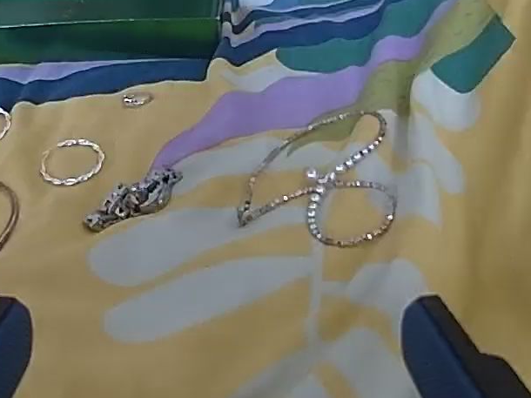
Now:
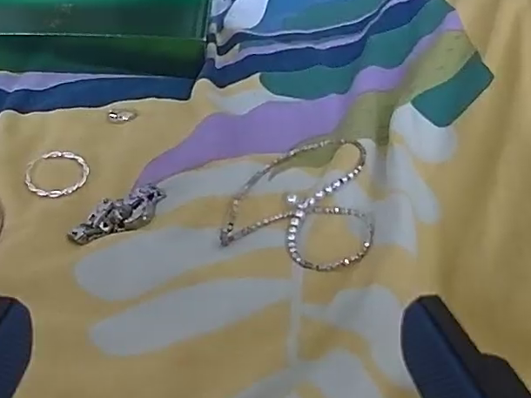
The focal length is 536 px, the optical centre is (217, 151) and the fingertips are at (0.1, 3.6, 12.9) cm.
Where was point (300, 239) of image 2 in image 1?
[321, 215]
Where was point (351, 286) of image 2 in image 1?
[373, 261]
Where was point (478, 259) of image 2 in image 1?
[505, 228]
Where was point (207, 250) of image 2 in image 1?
[224, 230]
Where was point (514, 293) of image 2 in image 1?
out of view
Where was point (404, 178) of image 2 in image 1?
[426, 147]
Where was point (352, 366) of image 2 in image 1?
[374, 344]
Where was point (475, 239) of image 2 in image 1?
[501, 206]
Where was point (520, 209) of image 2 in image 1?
out of view
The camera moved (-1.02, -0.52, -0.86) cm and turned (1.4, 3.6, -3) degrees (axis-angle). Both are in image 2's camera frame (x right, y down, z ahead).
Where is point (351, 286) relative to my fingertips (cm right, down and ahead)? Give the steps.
Same point in image 1: (373, 261)
Lens distortion: small
Without the rotation = (373, 261) rotated by (-1.4, -3.6, 3) degrees = (332, 280)
Disparity in x = 332 - 351 = -19 px
Pixels from centre = 332 - 217 = 115 px
Depth = (focal length * move right - pixels from centre * move ahead) / disparity = (536 * (-1.02) - 115 * (-0.86)) / (-19) = (-546.72 - (-98.9)) / (-19) = -447.82 / (-19) = 23.6 cm
Right of the camera ≈ 6.2 cm
Down from the camera ≈ 6.2 cm
Offset = (right, down, depth) - fingertips = (6.2, 6.2, 23.6) - (0.1, 3.6, 12.9) = (6.1, 2.6, 10.7) cm
Between the fingers? no
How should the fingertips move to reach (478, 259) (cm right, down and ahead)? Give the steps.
Same point in image 1: (505, 228)
Lens distortion: too large to triangulate
Estimated depth ≈ 21.9 cm
Right of the camera ≈ 11.8 cm
Down from the camera ≈ 4.9 cm
Offset = (right, down, depth) - fingertips = (11.8, 4.9, 21.9) - (0.1, 3.6, 12.9) = (11.7, 1.3, 9.0) cm
Between the fingers? no
